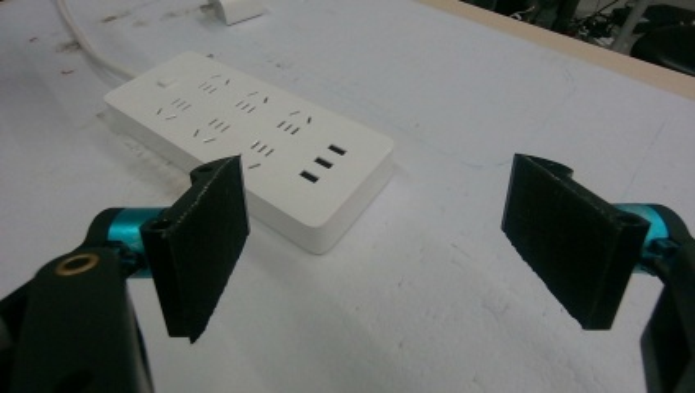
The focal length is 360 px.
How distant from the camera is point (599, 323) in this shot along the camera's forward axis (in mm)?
81

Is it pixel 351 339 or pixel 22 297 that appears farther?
pixel 351 339

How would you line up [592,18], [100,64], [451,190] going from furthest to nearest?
[592,18] > [100,64] > [451,190]

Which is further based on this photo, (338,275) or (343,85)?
(343,85)

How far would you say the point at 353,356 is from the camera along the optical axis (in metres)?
0.178

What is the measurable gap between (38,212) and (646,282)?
0.381m

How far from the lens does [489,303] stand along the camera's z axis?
194 mm

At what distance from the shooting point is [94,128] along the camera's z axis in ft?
0.963

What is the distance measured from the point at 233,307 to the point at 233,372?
0.111 feet

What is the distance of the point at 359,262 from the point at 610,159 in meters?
0.204

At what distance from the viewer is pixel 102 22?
417mm

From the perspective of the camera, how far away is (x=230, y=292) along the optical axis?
200mm

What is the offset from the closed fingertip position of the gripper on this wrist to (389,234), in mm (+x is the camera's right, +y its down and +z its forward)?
(18, 18, 110)

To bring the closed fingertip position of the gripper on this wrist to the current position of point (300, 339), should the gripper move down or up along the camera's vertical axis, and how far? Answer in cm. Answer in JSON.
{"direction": "down", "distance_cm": 6.8}

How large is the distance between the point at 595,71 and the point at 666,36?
30.73 inches

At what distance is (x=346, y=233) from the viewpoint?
0.735ft

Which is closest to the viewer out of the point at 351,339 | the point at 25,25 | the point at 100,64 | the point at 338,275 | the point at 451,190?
the point at 351,339

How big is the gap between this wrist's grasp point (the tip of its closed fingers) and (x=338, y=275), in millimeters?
102

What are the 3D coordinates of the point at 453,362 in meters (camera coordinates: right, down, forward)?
(0.052, 0.082, 0.175)

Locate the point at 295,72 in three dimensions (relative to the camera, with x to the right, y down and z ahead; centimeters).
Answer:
(-4.9, -11.8, 34.0)

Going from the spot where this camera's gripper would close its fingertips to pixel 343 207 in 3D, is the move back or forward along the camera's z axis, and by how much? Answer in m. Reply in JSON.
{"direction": "forward", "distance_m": 0.092}

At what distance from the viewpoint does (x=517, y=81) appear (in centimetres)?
32.5

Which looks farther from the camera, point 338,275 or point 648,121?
point 648,121

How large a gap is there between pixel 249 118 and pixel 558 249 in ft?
0.701

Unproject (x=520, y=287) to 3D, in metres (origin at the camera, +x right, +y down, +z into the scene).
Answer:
(0.097, 0.051, 0.199)

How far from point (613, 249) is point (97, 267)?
0.103 meters

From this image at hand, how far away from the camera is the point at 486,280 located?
7.95 inches
